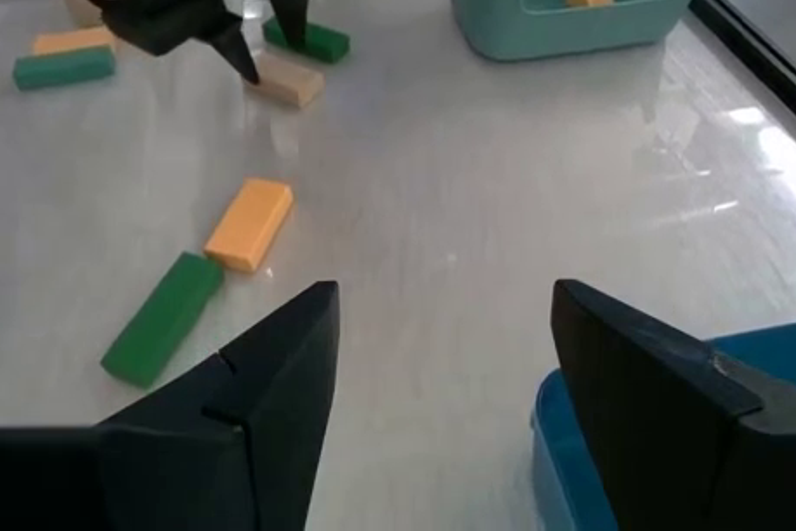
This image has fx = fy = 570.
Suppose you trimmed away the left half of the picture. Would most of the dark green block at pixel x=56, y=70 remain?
no
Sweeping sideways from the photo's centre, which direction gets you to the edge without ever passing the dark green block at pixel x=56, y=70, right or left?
right
